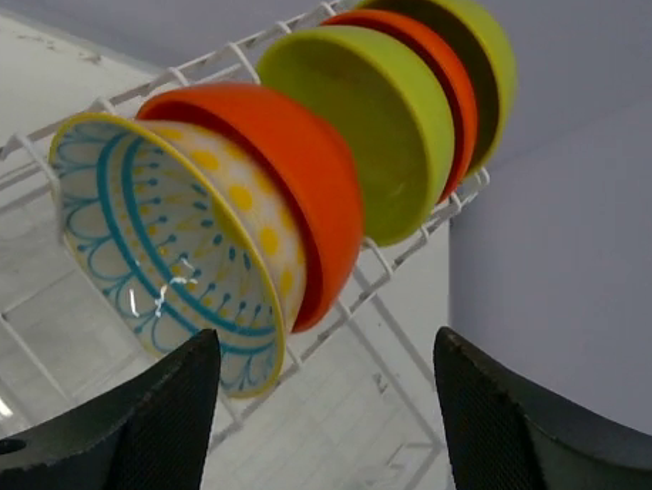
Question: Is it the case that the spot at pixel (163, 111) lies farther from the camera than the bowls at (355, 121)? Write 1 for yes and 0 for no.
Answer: 0

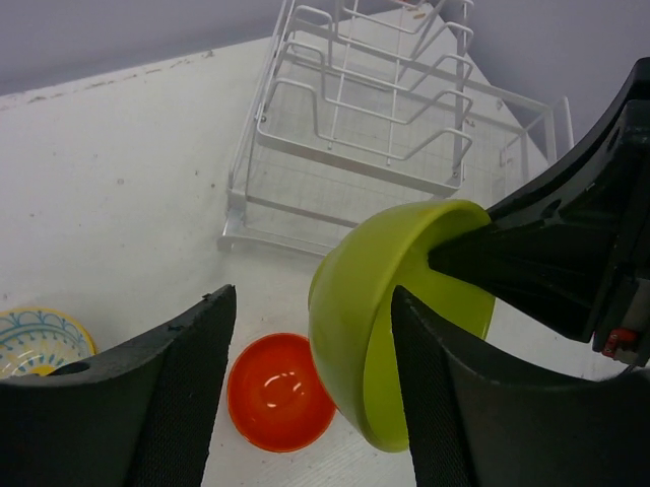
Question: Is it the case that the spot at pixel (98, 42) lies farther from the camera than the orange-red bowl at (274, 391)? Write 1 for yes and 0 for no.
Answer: 1

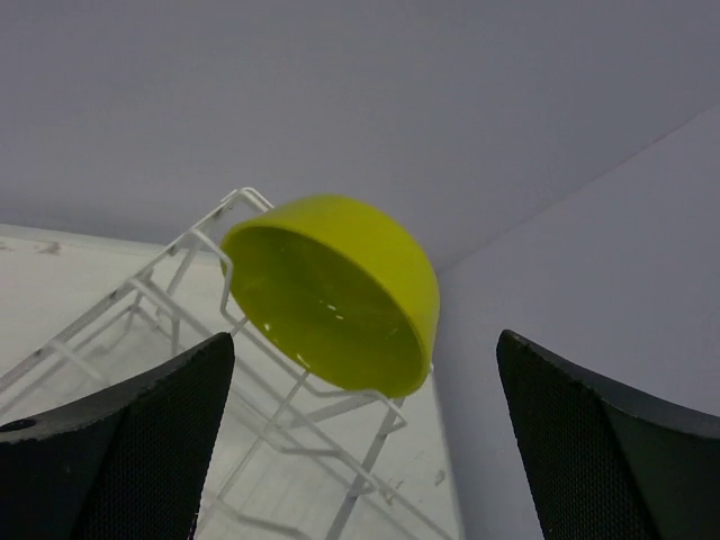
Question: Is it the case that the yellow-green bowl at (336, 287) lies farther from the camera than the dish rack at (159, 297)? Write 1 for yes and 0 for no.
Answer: 0

